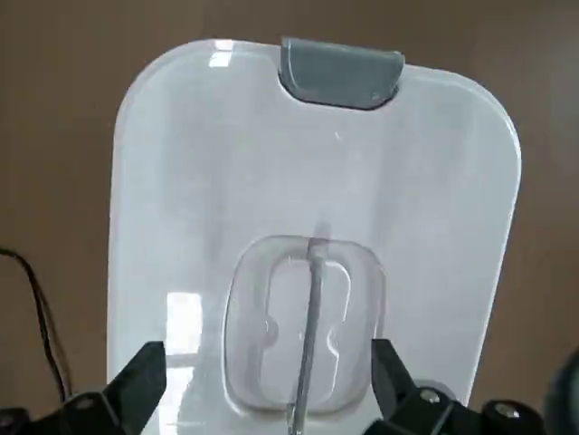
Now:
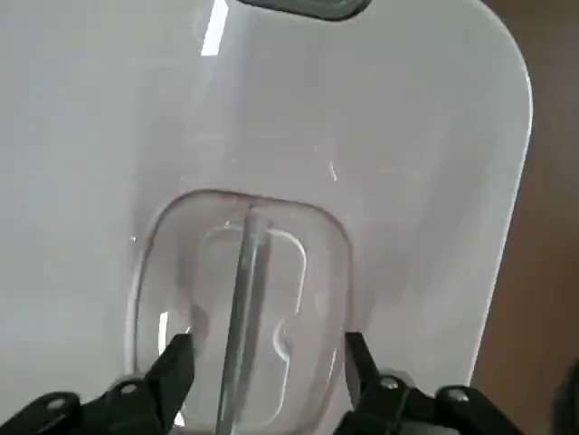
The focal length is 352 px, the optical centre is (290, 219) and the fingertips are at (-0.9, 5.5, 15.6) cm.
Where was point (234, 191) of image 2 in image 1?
[297, 235]
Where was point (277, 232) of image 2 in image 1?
[330, 263]
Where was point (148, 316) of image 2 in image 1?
[233, 328]
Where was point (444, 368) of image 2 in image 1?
[453, 364]
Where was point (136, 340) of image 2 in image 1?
[225, 346]
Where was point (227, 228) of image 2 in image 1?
[290, 261]
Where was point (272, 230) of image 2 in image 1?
[327, 262]
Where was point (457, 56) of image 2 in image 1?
[462, 130]
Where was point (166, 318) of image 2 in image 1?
[247, 329]
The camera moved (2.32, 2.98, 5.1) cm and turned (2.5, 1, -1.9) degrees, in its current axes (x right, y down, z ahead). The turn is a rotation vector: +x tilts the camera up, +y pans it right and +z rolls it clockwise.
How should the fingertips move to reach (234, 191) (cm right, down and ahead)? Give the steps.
In image 1: (297, 235)
Lens distortion: small
With the camera's turn undone = (297, 235) rotated by (-2.5, -1, 1.9) degrees = (290, 251)
Shift in y = 251 - 191 = 60 px
Pixels from centre = 251 - 219 = 32 px
Depth = (focal length · move down - pixels from centre · move ahead) / shift = (352 · 2.98 - 32 · 5.1) / 60 = (1048.96 - 163.2) / 60 = 885.76 / 60 = 14.8 cm
Right of the camera = (x - centre x) · depth / focal length = (234 - 290) · 14.8 / 352 = -2.4 cm
Down from the camera = (y - centre y) · depth / focal length = (191 - 219) · 14.8 / 352 = -1.2 cm
Offset = (right, down, depth) - fingertips = (-2.4, -1.2, 14.8) - (-0.9, 5.5, 15.6) = (-1.5, -6.7, -0.8) cm
Between the fingers? no
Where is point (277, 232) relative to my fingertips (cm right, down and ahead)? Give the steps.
In image 1: (330, 263)
Lens distortion: small
With the camera's turn undone = (330, 263) rotated by (-2.5, -1, 1.9) degrees = (322, 280)
Shift in y = 280 - 232 = 48 px
Pixels from centre = 280 - 219 = 61 px
Depth = (focal length · move down - pixels from centre · move ahead) / shift = (352 · 2.98 - 61 · 5.1) / 48 = (1048.96 - 311.1) / 48 = 737.86 / 48 = 15.4 cm
Right of the camera = (x - centre x) · depth / focal length = (277 - 290) · 15.4 / 352 = -0.6 cm
Down from the camera = (y - centre y) · depth / focal length = (232 - 219) · 15.4 / 352 = 0.6 cm
Offset = (right, down, depth) - fingertips = (-0.6, 0.6, 15.4) - (-0.9, 5.5, 15.6) = (0.3, -4.9, -0.2) cm
Between the fingers? no
